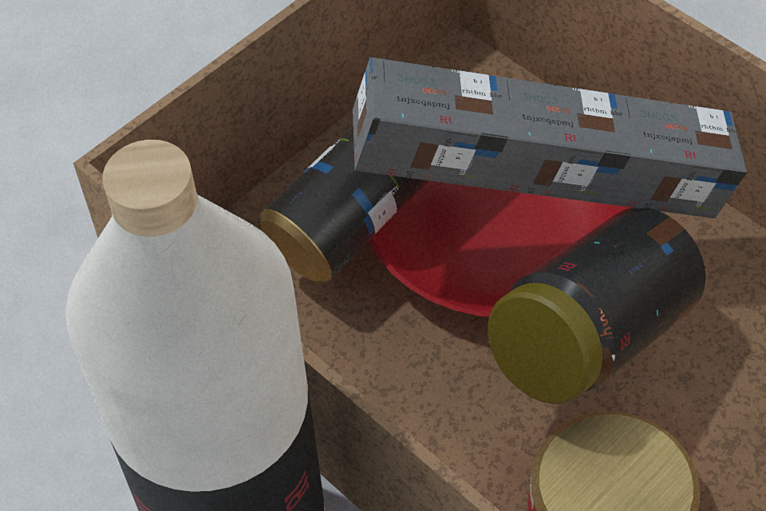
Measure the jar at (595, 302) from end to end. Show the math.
Physical size ≈ 12.4 cm
Edge pixels: (505, 376), (686, 230)
Apparent size = √((686 − 505)² + (376 − 230)²) = 233 px
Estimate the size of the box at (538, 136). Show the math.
Physical size ≈ 20.4 cm
Edge pixels: (353, 112), (744, 164)
Apparent size = √((744 − 353)² + (164 − 112)²) = 394 px
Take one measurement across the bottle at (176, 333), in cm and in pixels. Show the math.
Physical size ≈ 8.5 cm
Edge pixels: (73, 348), (296, 316)
Apparent size = √((296 − 73)² + (348 − 316)²) = 225 px
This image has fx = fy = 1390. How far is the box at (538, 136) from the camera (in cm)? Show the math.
Distance from the camera = focal length × physical size ÷ apparent size = 1390 × 20.4 ÷ 394 = 72.0 cm
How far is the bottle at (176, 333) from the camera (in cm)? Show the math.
Distance from the camera = focal length × physical size ÷ apparent size = 1390 × 8.5 ÷ 225 = 52.5 cm
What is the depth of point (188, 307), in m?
0.497
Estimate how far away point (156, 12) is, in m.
0.952
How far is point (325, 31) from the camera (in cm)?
81.8
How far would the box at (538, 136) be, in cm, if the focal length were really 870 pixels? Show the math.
Distance from the camera = focal length × physical size ÷ apparent size = 870 × 20.4 ÷ 394 = 45.0 cm
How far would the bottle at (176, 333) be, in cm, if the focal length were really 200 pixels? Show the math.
Distance from the camera = focal length × physical size ÷ apparent size = 200 × 8.5 ÷ 225 = 7.6 cm
